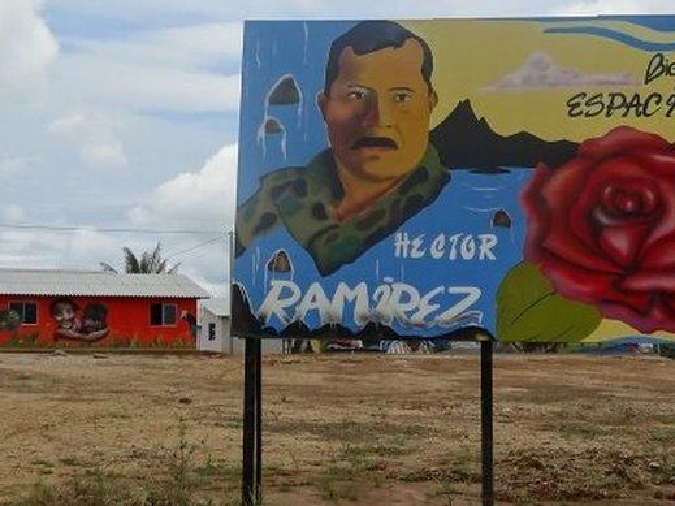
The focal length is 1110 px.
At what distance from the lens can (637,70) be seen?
8.84m

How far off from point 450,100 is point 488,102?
0.30m

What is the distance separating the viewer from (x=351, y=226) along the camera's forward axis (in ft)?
29.5

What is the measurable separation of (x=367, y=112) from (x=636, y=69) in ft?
7.19

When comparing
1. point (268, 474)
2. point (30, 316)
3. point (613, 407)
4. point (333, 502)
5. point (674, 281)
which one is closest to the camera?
point (674, 281)

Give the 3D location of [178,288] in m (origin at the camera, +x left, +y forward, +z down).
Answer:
(7.32, 51.35, 1.62)

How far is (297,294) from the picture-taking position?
8952 millimetres

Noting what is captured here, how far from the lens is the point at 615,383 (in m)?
33.2

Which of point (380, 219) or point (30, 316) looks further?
point (30, 316)

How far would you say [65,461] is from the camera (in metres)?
13.4

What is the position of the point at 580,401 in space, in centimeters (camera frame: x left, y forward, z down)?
(-568, 2590, 346)

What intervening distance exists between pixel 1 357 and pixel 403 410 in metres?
20.4

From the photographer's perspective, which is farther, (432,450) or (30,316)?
(30,316)

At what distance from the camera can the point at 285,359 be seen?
43.5 metres

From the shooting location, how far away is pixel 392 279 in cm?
890

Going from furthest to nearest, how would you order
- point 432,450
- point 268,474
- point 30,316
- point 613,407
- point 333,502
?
point 30,316 → point 613,407 → point 432,450 → point 268,474 → point 333,502

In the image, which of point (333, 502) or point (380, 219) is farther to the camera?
point (333, 502)

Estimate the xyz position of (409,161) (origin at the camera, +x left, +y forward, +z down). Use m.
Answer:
(-0.58, 8.99, -0.74)

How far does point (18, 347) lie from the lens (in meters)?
46.2

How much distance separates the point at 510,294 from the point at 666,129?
6.01ft

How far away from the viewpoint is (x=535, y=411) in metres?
22.6

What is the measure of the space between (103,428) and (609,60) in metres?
10.9

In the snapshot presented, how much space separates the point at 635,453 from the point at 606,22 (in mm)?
8354
